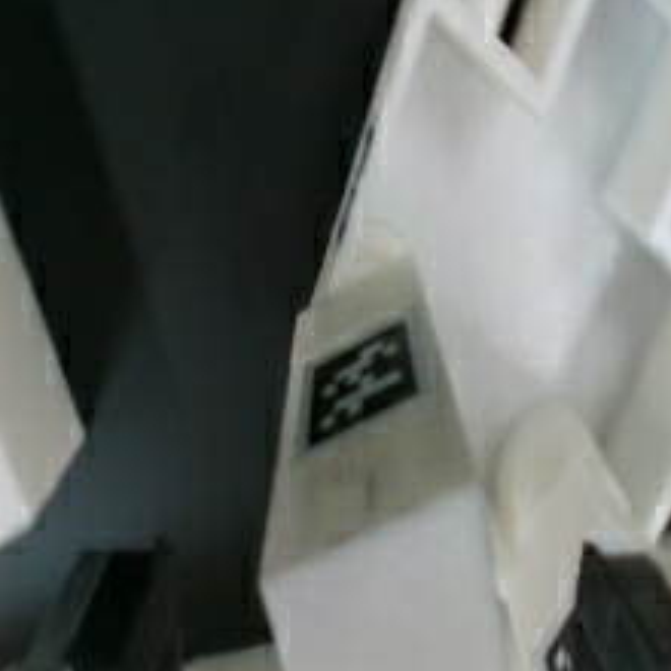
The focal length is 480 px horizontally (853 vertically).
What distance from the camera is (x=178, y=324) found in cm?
15.2

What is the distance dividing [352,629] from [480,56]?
0.089 m

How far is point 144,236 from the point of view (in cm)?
14.6

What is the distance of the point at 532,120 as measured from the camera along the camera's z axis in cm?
13.7

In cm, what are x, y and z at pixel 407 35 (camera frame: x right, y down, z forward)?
(1.6, -3.7, 10.6)

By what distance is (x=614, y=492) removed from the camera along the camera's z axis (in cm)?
13.0

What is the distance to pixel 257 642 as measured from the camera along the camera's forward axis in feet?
0.577

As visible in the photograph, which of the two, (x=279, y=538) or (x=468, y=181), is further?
(x=468, y=181)

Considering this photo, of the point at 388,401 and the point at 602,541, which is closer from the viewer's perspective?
the point at 388,401

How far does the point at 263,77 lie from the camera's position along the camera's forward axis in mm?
136

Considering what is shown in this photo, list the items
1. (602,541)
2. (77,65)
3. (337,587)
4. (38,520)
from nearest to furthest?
(337,587), (602,541), (77,65), (38,520)

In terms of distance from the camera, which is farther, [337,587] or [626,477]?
[626,477]

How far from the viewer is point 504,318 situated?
5.86 inches

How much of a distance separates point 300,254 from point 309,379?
0.187 feet

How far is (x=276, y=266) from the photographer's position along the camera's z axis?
147 millimetres

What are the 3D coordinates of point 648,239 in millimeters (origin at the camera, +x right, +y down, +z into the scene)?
(81, -14, 124)

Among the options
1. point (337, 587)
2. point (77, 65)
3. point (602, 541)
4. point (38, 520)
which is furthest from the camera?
point (38, 520)

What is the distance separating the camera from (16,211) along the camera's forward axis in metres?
0.146

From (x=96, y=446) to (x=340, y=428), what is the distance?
0.383ft

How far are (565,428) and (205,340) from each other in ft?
0.365

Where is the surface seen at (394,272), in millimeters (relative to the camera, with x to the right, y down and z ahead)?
(14, -8, 110)

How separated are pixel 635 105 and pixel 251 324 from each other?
0.386 feet

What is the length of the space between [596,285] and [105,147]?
0.486 feet
